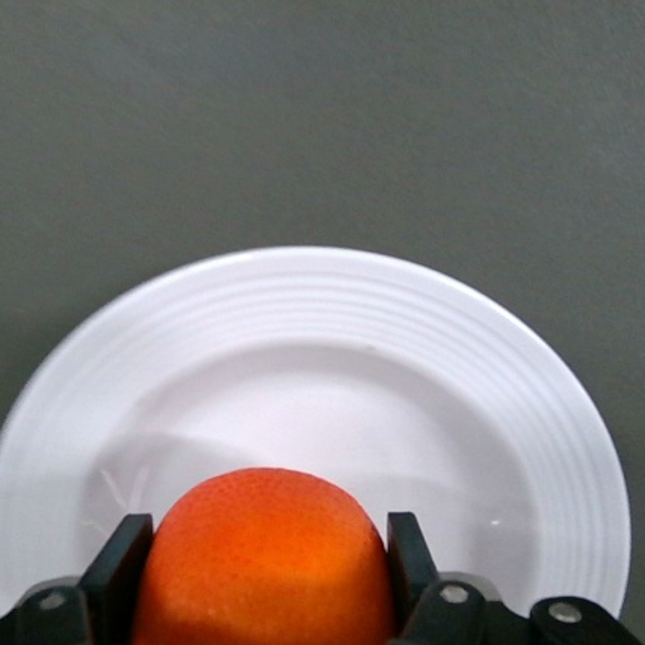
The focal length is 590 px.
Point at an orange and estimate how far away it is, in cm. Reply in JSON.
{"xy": [265, 601], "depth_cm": 12.0}
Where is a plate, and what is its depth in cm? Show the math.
Pixel: (361, 370)
Endpoints: (1, 431), (606, 430)
Size in pixels = √((606 − 1)² + (431 − 430)²) = 605 px
Actual size ≈ 20.0 cm
Distance = focal length × actual size ÷ size in pixels = 590 × 20.0 ÷ 605 = 19.5 cm
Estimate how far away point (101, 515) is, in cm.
20.6
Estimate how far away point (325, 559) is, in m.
0.13
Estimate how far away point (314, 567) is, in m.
0.13
